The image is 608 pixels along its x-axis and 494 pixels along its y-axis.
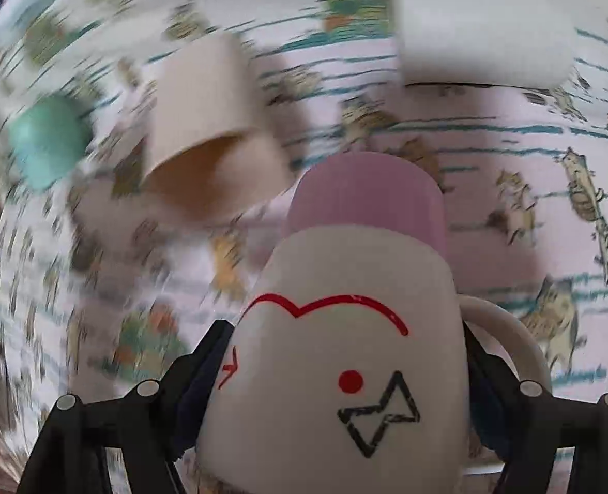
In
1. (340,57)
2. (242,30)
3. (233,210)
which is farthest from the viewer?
(242,30)

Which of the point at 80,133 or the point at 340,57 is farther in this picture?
the point at 80,133

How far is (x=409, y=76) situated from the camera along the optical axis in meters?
0.15

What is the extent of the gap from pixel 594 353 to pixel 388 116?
0.17m

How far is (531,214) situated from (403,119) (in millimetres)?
85

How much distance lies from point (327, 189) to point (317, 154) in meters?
0.07

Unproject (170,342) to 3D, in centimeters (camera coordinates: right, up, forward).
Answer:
(-7.5, -5.2, 16.0)

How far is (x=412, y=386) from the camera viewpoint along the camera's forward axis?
6.2 cm

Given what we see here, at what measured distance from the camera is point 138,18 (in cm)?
18.3

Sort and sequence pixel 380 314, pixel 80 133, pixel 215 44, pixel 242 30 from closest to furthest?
1. pixel 380 314
2. pixel 215 44
3. pixel 242 30
4. pixel 80 133

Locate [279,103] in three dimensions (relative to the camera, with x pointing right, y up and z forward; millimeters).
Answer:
(-17, 89, 185)

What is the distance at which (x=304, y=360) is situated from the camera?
6.7 cm

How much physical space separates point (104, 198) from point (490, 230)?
25.4 centimetres

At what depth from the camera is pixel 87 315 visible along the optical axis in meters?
0.19

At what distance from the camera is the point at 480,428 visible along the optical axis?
69mm

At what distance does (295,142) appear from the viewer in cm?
17.2

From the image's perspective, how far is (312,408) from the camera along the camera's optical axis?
0.06m

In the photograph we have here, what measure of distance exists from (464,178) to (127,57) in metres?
0.30

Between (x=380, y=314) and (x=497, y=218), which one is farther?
(x=497, y=218)

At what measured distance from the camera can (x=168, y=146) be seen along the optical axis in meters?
0.10

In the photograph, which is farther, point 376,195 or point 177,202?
point 177,202

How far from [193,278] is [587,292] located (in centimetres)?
19.9

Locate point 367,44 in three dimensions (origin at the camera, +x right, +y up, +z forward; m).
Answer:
(0.040, 0.138, 0.182)
